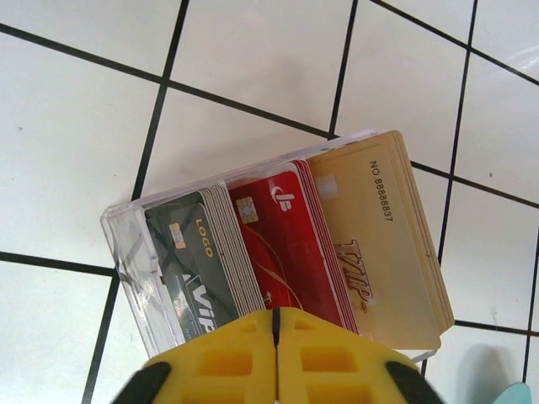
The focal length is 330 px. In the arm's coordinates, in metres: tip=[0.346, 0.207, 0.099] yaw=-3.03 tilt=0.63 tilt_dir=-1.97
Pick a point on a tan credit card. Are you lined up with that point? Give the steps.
Tan credit card: pixel (397, 326)
Where the gripper would land if it went straight down: (255, 311)
Offset right in the image ≈ 0.067 m
Offset up in the image ≈ -0.015 m
Image right, in the arm's axes = (cos(yaw), sin(yaw)) = (cos(-3.03), sin(-3.03)) = (-0.994, -0.111)
Image up, in the arm's axes = (-sin(yaw), cos(yaw)) = (0.111, -0.994)
Move = offset right × image right + offset up × image up = 0.067 × (-0.994, -0.111) + (-0.015) × (0.111, -0.994) = (-0.068, 0.007) m
New position = tip + move = (0.346, 0.207) + (-0.068, 0.007) = (0.278, 0.214) m
Length of the move = √((-0.068)² + 0.007²) = 0.068 m
Lined up (within 0.02 m)? 0.068 ≥ 0.02, so no
